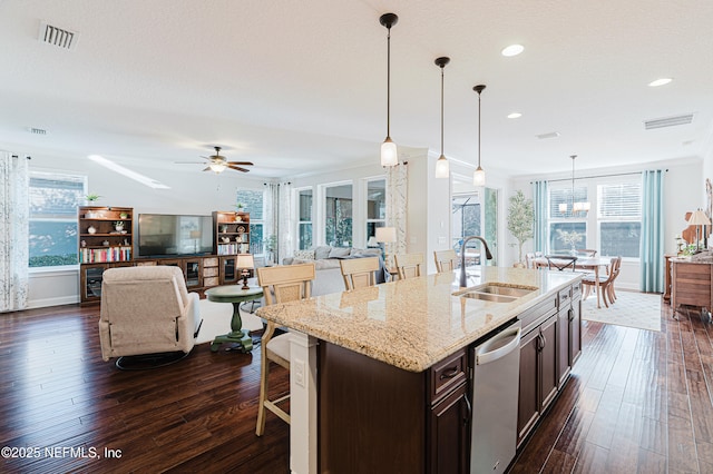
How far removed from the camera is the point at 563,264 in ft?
18.6

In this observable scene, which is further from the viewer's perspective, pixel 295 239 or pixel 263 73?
pixel 295 239

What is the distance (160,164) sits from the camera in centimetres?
698

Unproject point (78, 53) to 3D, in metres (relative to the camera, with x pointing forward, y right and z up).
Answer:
(2.56, -2.12, 1.40)

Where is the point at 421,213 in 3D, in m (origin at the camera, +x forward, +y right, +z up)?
(5.82, 1.13, 0.42)

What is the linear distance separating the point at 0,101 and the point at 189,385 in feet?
11.9

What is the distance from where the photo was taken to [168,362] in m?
3.34

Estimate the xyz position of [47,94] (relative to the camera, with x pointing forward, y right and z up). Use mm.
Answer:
(3311, -3055, 1415)

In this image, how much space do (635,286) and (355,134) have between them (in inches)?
270

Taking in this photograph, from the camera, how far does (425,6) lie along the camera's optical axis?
6.57ft

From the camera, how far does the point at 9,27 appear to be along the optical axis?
2.22 meters

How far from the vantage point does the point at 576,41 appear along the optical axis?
2.37m

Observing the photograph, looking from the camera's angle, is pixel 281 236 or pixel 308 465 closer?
pixel 308 465

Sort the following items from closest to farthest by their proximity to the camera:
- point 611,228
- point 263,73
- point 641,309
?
point 263,73 → point 641,309 → point 611,228

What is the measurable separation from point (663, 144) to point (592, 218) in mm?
2627

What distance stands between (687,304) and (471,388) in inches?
211

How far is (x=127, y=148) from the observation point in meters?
5.66

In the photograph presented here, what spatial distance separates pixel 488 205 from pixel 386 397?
305 inches

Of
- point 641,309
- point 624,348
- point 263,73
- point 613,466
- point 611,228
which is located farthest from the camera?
point 611,228

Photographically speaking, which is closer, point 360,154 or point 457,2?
point 457,2

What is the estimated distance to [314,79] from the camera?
3.02m

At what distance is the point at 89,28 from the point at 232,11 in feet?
3.39

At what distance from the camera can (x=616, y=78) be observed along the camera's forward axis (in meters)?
2.95
